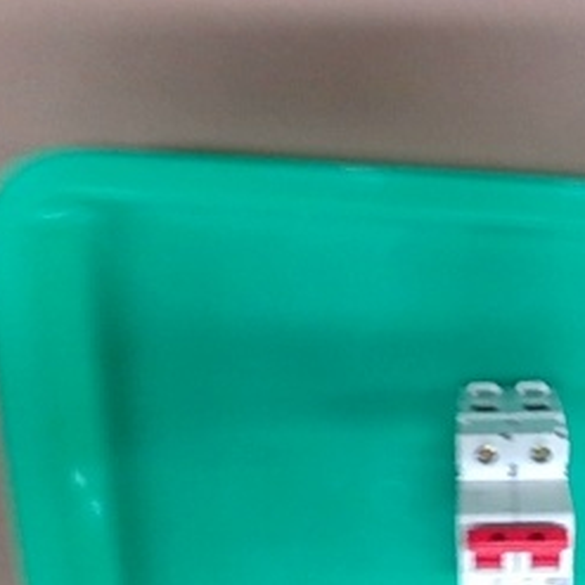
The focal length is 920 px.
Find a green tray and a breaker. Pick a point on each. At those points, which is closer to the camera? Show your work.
Green tray: at (43, 391), depth ≈ 31.8 cm
Breaker: at (512, 512), depth ≈ 28.3 cm
Compare the depths: 28.3 < 31.8
Closer: breaker
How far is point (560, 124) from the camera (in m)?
0.295
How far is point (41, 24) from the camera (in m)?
0.290
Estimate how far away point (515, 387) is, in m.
0.332
